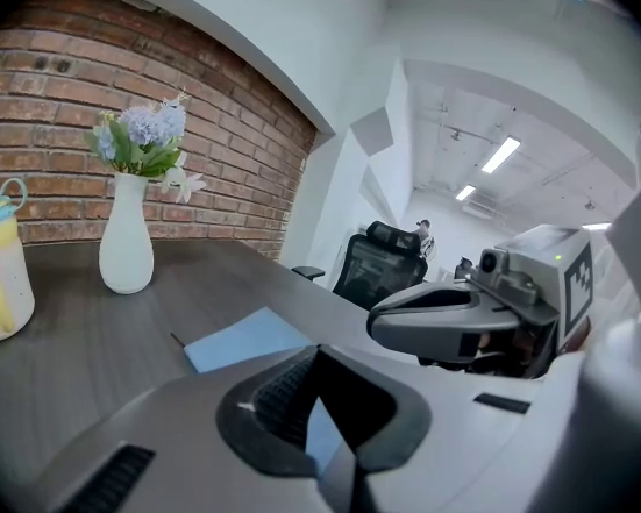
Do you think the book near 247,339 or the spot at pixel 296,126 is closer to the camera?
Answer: I'd say the book near 247,339.
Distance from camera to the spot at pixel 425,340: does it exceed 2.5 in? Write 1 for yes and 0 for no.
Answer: 1
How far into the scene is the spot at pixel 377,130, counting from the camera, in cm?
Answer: The spot at pixel 377,130 sits about 91.5 cm away.
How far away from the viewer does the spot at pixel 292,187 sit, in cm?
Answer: The camera is 94.2 cm from the spot at pixel 292,187.
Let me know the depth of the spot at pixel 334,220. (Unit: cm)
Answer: About 108.5 cm from the camera.
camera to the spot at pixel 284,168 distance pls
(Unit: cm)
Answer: I'd estimate 83.1 cm.
